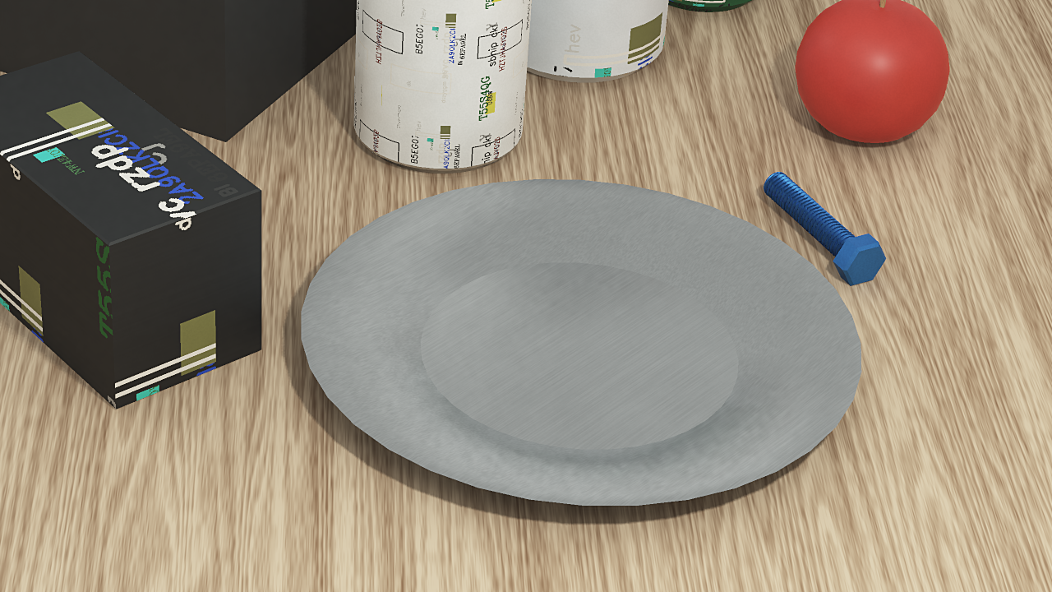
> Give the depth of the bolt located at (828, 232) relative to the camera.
Roughly 100 centimeters
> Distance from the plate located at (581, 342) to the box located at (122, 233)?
Roughly 19 centimeters
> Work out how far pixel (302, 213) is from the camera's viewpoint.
Roughly 101 centimeters
